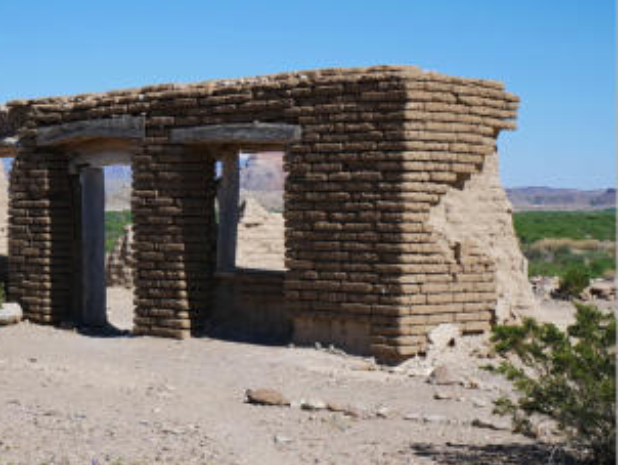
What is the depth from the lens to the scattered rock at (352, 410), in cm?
1147.4
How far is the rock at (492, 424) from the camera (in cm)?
1084.2
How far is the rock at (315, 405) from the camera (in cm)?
1171.0
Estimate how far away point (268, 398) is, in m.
12.027
